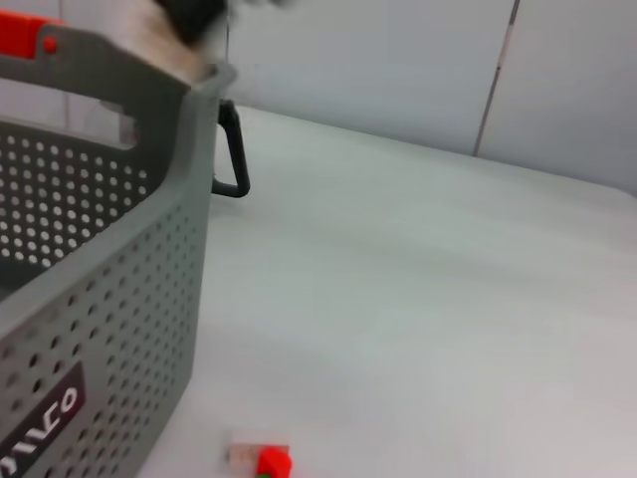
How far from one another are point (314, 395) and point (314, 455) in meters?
0.05

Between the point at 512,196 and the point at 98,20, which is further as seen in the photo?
the point at 512,196

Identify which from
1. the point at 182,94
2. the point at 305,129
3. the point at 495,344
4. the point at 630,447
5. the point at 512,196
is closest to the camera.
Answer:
the point at 182,94

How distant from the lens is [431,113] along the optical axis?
0.86 m

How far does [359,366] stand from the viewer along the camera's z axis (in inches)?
16.36

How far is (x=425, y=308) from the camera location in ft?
1.61

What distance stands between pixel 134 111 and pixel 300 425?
0.20 m

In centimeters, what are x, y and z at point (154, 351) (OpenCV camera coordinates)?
(-7.4, 5.1, 28.6)

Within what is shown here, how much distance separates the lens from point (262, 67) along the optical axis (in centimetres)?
89.7

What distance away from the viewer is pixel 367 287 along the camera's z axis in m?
0.51

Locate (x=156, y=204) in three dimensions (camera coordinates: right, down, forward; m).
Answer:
(-0.061, -0.015, 0.240)

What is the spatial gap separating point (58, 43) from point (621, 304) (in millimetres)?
490

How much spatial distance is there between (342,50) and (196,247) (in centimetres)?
61.4

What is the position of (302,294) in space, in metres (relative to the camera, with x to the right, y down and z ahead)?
(-0.008, 0.041, 0.484)

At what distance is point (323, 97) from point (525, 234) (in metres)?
0.38

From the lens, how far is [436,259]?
0.57 m

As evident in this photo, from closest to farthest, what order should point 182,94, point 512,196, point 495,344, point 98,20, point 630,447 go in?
point 182,94
point 630,447
point 495,344
point 98,20
point 512,196

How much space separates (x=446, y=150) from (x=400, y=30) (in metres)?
0.18

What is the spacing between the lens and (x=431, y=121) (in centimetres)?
86.2

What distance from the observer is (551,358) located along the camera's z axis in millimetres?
457

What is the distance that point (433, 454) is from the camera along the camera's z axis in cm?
35.6

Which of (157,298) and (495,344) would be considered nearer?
(157,298)
